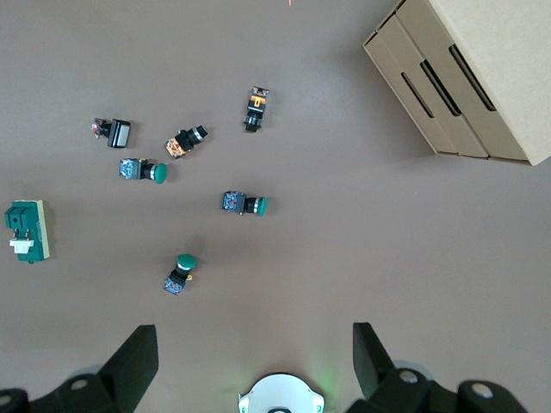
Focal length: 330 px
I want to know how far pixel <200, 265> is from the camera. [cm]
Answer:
67.8 cm.
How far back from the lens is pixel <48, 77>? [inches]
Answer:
23.8 in.
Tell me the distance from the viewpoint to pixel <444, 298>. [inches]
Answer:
27.0 in.
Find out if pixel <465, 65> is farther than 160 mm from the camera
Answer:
Yes.
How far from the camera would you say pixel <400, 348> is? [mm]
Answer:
713 mm.
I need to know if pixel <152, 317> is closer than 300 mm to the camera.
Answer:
No.
